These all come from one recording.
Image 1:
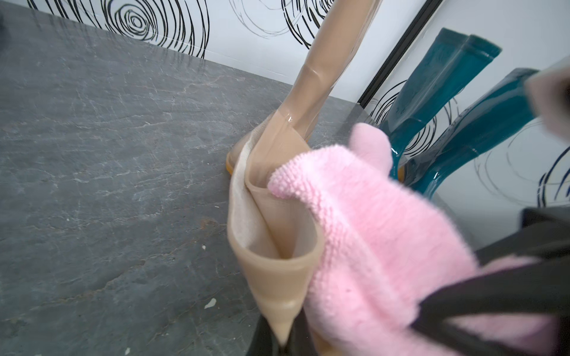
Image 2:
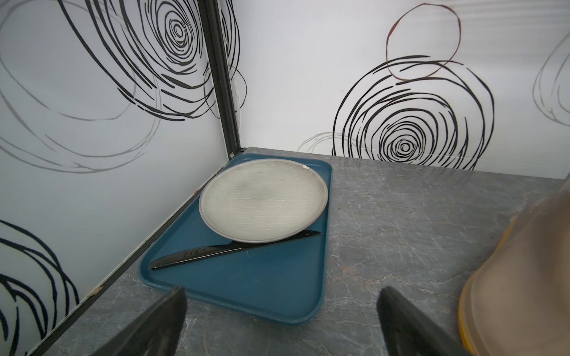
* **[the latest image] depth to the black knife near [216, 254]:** 25.4 centimetres
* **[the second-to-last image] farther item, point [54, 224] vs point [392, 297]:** Point [54, 224]
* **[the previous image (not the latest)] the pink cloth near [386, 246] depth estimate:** 9.3 centimetres
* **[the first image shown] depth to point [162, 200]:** 23.5 centimetres
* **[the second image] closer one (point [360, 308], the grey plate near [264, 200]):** Point [360, 308]
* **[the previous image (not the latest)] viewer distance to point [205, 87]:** 42.3 centimetres
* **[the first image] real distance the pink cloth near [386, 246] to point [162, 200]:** 23.7 centimetres
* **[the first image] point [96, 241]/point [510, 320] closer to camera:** Point [510, 320]
